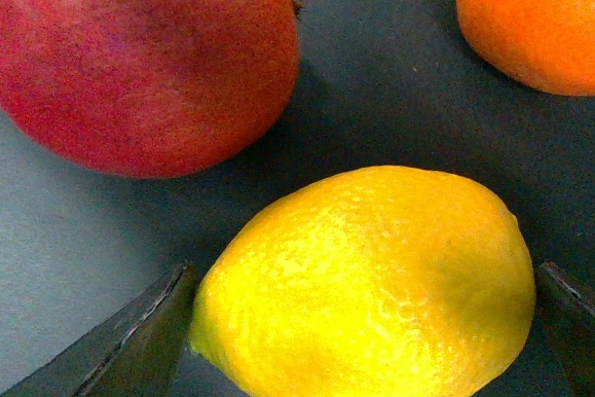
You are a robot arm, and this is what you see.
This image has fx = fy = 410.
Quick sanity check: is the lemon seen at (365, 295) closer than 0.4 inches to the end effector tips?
no
